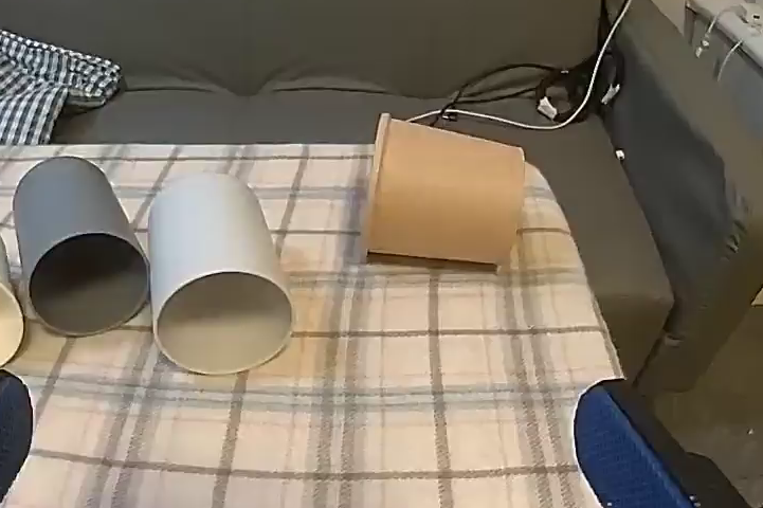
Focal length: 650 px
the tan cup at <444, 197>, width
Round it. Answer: 3 inches.
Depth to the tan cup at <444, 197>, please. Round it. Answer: 14 inches.
